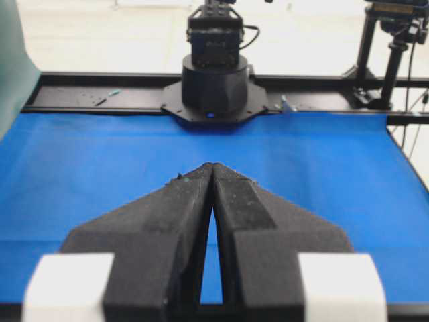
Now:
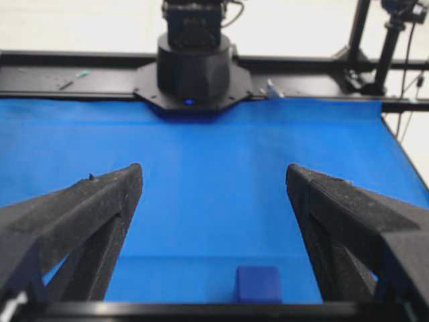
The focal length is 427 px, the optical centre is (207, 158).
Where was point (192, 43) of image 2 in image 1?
[213, 64]
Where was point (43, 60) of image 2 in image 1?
[79, 80]
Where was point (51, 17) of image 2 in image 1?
[76, 42]
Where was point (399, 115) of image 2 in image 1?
[404, 127]
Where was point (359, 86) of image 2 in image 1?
[367, 101]
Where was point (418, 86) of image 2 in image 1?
[424, 103]
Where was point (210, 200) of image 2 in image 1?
hidden
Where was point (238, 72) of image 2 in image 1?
[255, 89]
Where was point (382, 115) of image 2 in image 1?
[388, 127]
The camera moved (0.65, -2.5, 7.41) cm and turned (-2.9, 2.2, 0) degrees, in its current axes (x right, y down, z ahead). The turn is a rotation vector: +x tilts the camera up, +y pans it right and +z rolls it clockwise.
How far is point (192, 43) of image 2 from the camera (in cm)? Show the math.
Same point in image 1: (213, 64)
Lens distortion: small
Without the rotation = (213, 64) rotated by (2.9, -2.2, 0) degrees = (197, 41)
Parallax in x = 197 - 192 = 5 px, too small to triangulate
Estimated depth ≈ 68.1 cm
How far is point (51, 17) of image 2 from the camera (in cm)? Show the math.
Same point in image 1: (76, 42)
Lens distortion: small
Without the rotation = (76, 42) rotated by (2.9, -2.2, 0) degrees = (56, 17)
Parallax in x = 56 - 51 = 5 px, too small to triangulate
Estimated depth ≈ 265.8 cm
